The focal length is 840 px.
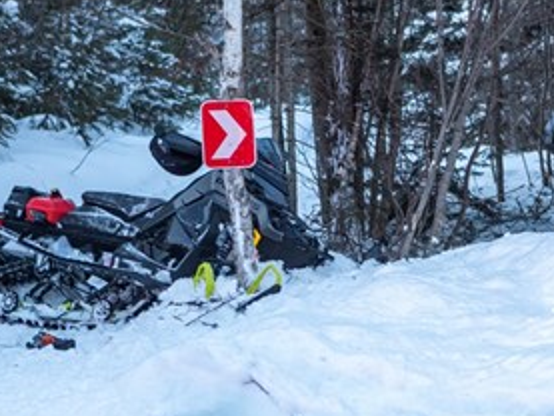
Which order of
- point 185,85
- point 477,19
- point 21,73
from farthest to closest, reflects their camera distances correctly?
point 185,85
point 21,73
point 477,19

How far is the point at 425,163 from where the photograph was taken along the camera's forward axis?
11106 millimetres

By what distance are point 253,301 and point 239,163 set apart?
1087mm

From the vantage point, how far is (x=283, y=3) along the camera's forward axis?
1149 cm

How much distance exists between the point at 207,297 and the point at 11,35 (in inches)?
363

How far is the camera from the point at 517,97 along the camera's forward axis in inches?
924

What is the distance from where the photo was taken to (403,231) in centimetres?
967

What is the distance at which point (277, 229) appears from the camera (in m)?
7.35

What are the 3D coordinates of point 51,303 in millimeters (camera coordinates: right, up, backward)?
(-1836, -776, -7074)

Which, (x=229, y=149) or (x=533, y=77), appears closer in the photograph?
(x=229, y=149)

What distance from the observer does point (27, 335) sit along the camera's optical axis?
6482mm

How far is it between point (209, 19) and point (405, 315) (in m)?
7.60

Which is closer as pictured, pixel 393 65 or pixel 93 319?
pixel 93 319

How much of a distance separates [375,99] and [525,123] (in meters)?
16.8

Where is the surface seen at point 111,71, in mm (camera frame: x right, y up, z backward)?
(-3843, 3201, -20008)

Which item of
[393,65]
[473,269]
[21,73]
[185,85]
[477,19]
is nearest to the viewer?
[473,269]

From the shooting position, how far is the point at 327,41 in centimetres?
1113

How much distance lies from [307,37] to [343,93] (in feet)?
3.64

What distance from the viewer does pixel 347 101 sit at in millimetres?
11057

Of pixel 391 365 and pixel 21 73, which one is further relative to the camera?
pixel 21 73

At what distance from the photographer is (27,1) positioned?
14907mm

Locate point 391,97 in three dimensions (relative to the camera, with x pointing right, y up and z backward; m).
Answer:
(1.43, 1.39, -10.41)

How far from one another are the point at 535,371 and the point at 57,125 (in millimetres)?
15211
